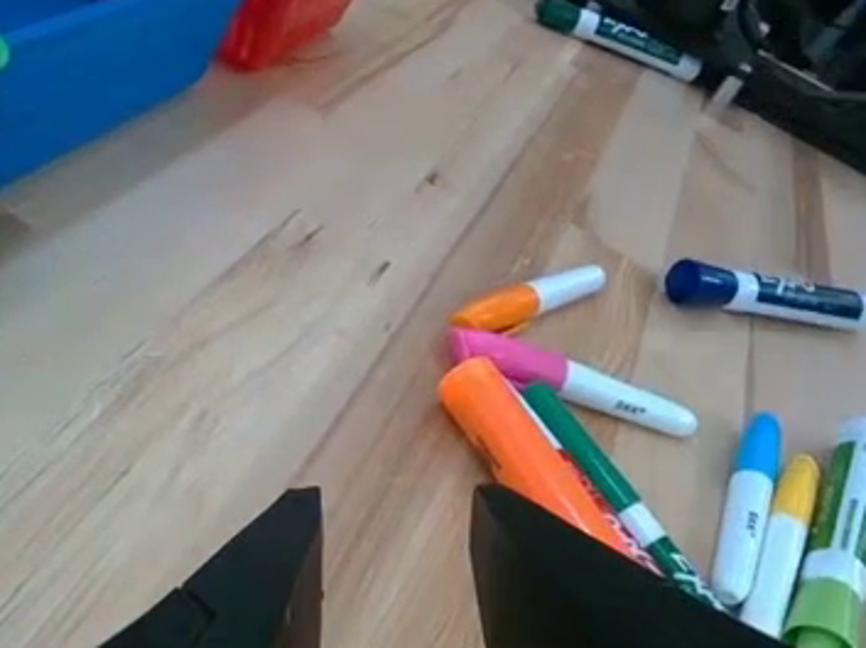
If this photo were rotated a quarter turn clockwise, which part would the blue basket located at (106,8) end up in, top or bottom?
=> Top.
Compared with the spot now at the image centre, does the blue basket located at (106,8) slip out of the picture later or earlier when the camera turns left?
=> Later.
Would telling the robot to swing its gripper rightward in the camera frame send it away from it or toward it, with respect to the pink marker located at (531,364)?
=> Toward it.
